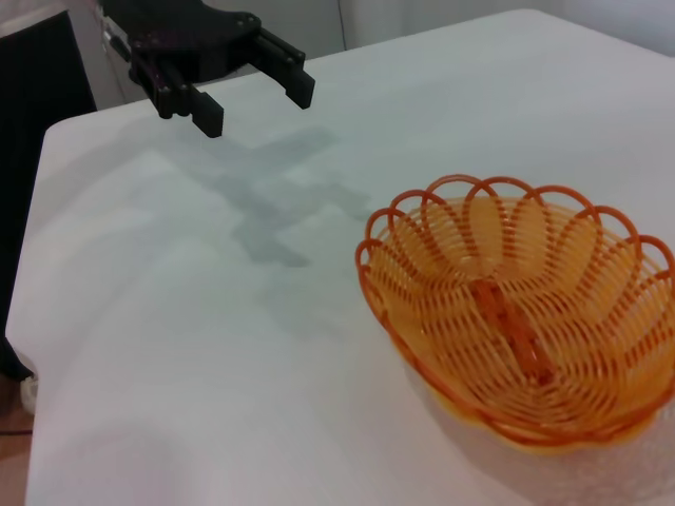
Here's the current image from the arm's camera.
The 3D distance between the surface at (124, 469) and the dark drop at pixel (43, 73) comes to 1.076 m.
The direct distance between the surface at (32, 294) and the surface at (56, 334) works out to 0.056 m.
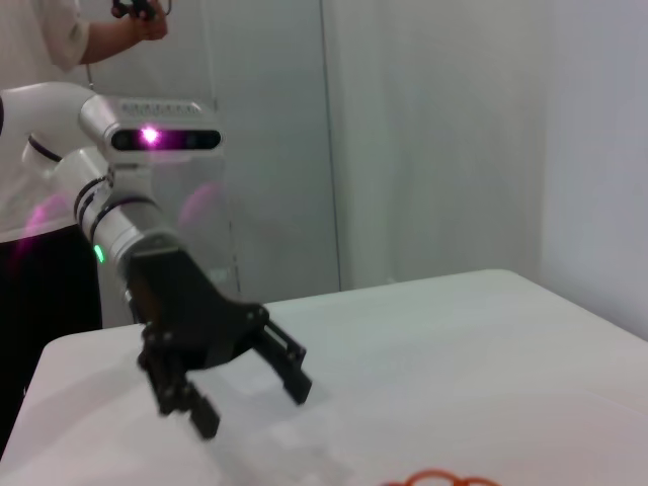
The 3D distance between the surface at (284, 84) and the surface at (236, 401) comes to 1.677 m.
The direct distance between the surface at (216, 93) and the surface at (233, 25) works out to 0.220 m.
